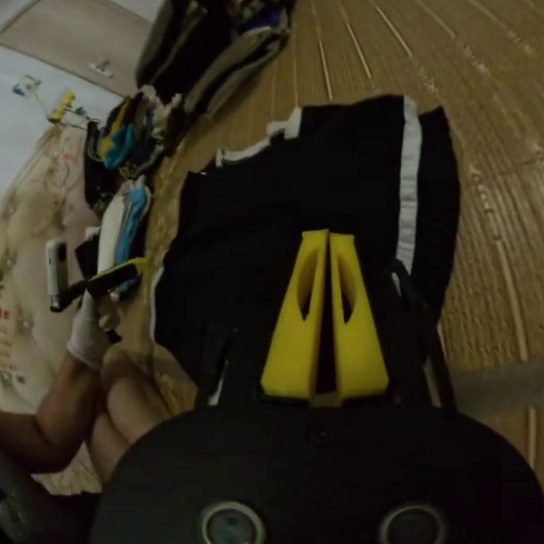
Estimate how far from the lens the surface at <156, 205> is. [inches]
Approx. 36.3 inches.
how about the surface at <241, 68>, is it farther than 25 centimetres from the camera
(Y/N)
Y.
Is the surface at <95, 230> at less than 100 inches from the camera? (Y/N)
Y.
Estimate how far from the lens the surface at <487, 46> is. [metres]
Approx. 0.151 metres.
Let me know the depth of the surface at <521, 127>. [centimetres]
Approx. 13.7 centimetres.
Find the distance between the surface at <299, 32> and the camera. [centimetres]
Approx. 46.8 centimetres.
